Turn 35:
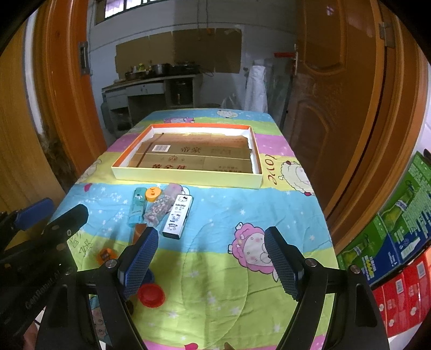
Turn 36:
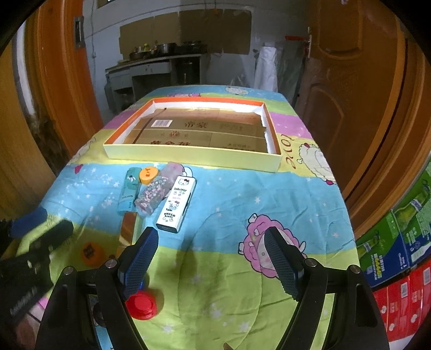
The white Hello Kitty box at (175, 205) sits 19.1 centimeters from the camera.
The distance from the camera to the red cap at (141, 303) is 11.3 centimeters.
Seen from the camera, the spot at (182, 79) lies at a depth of 156.6 centimeters.
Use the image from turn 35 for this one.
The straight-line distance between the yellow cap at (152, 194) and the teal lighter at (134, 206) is 3.9 centimeters.
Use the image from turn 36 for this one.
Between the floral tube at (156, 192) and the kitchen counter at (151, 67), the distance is 183.3 centimeters.
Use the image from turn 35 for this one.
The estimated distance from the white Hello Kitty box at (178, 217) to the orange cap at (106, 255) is 12.2 centimeters.
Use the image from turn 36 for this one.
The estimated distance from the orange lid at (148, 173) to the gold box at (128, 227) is 8.9 centimeters.
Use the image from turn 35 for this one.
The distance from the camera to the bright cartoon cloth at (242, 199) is 27.8 centimeters.
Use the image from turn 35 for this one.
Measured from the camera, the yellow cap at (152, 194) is 27.4 centimeters away.
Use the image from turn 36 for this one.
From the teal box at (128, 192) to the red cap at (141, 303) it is 14.1 centimeters.
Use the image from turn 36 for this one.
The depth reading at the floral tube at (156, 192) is 19.5 centimeters.
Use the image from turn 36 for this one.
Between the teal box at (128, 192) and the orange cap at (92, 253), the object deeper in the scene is the teal box.
